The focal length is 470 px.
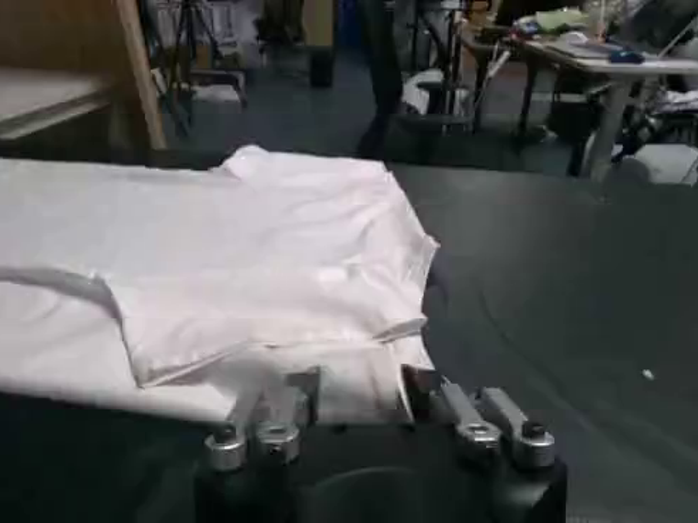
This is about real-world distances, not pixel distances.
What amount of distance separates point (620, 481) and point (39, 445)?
0.281m

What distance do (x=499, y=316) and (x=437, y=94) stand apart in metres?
1.726

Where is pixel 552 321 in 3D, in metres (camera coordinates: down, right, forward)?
(0.041, 0.139, 0.318)

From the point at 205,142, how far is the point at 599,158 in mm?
2581

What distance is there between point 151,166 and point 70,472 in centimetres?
45.7

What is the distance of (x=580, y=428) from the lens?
240mm

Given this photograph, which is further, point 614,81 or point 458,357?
point 614,81

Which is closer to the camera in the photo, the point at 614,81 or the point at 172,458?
the point at 172,458

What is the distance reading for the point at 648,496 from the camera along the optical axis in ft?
0.680

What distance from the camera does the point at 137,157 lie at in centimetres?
62.7

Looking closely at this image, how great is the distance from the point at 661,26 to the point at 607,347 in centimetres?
163.8

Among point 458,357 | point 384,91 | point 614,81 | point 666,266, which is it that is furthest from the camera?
point 384,91

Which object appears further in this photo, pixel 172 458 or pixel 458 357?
pixel 458 357

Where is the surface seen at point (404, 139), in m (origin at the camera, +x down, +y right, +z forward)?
(-0.426, 0.194, 1.638)

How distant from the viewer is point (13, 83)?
114.7cm

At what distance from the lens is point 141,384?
0.237m

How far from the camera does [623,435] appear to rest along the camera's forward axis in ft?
0.774

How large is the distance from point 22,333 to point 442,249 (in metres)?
0.313

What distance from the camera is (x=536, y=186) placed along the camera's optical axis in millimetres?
537

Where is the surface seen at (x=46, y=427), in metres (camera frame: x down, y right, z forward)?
(0.086, -0.157, 0.234)

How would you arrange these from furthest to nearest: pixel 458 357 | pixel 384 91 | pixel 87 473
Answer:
pixel 384 91, pixel 458 357, pixel 87 473

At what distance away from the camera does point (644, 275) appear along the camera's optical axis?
37.1cm

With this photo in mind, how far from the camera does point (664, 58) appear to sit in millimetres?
1365
